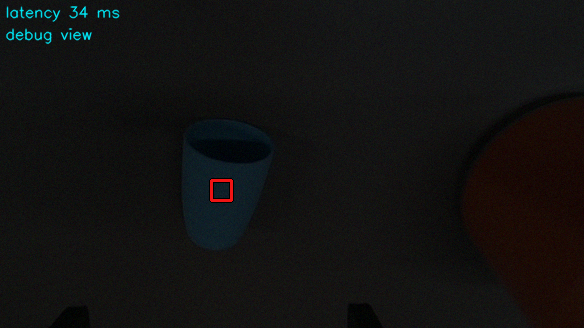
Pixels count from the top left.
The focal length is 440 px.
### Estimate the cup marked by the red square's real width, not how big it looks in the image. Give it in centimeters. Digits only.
7.2

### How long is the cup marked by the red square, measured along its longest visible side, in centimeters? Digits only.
12.0

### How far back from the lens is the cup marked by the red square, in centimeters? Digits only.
36.1

